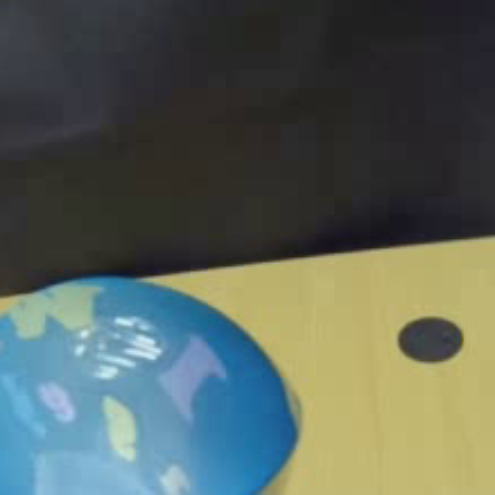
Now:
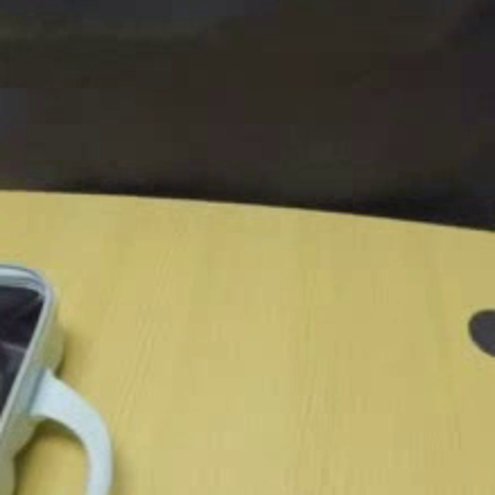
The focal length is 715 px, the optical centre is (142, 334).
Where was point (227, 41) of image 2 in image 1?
[126, 127]
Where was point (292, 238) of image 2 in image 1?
[238, 294]
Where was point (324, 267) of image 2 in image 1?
[265, 315]
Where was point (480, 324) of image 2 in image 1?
[411, 334]
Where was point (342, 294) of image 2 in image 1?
[279, 336]
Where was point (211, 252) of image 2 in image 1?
hidden
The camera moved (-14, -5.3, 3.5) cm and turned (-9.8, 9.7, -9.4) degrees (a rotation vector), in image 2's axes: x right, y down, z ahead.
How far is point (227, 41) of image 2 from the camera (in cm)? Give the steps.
Match in image 1: (126, 127)
Lens distortion: too large to triangulate
Depth ≈ 53.3 cm
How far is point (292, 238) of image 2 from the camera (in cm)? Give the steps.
Match in image 1: (238, 294)
Lens distortion: too large to triangulate
Depth ≈ 61.8 cm
